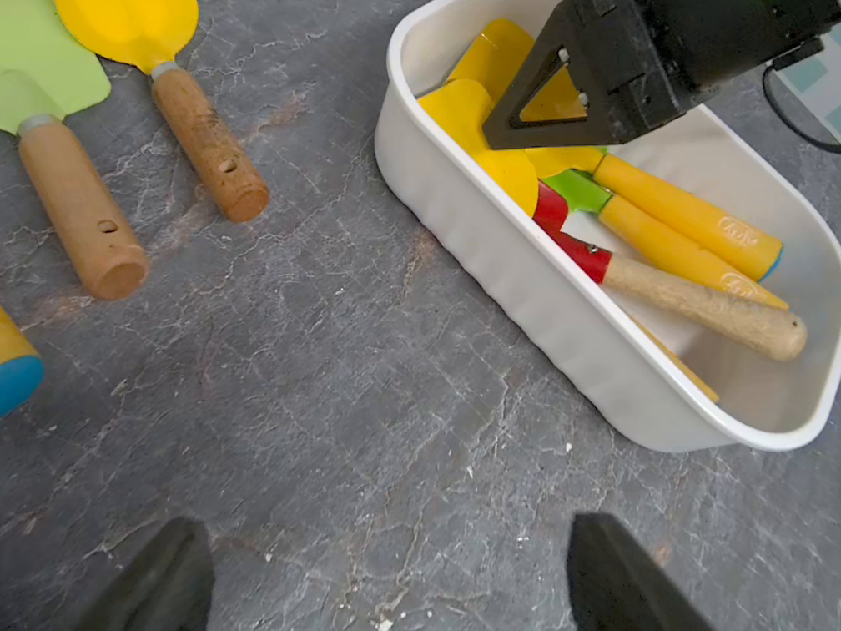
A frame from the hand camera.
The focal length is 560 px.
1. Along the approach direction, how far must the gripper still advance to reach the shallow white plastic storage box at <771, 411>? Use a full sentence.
Along the tool axis, the shallow white plastic storage box at <771, 411> sits beyond the tool tip by 0.132 meters.
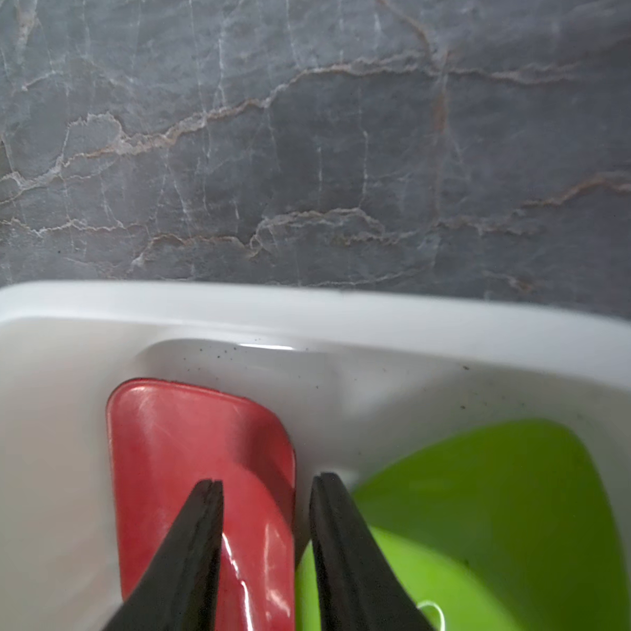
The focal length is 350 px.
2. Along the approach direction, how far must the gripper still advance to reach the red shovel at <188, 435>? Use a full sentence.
Along the tool axis, the red shovel at <188, 435> sits beyond the tool tip by 0.019 meters.
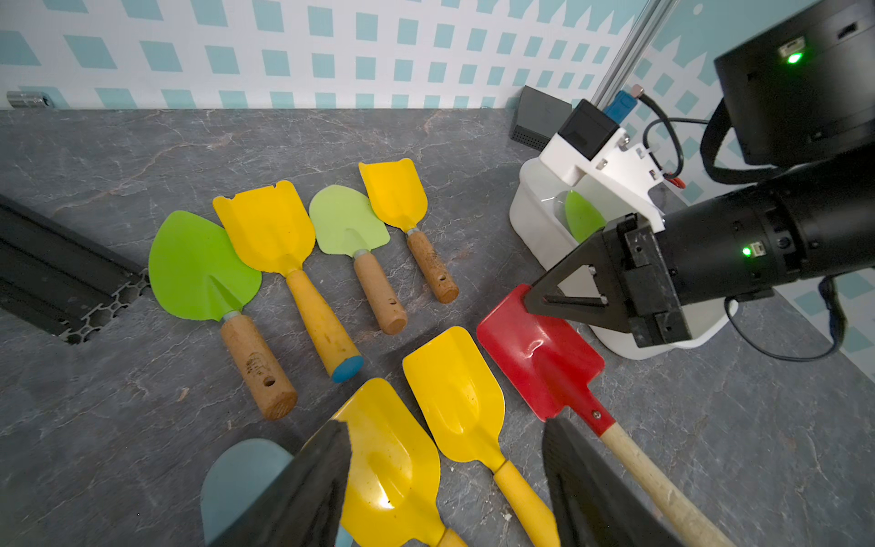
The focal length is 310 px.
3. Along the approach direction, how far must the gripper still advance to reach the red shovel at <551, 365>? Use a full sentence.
Along the tool axis, the red shovel at <551, 365> sits beyond the tool tip by 0.126 meters.
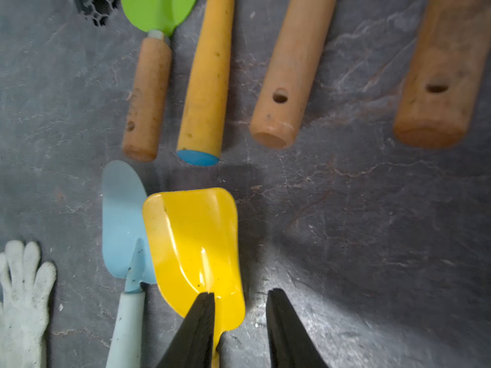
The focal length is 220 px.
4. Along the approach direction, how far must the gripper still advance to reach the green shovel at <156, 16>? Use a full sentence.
Along the tool axis, the green shovel at <156, 16> sits beyond the tool tip by 0.141 meters.
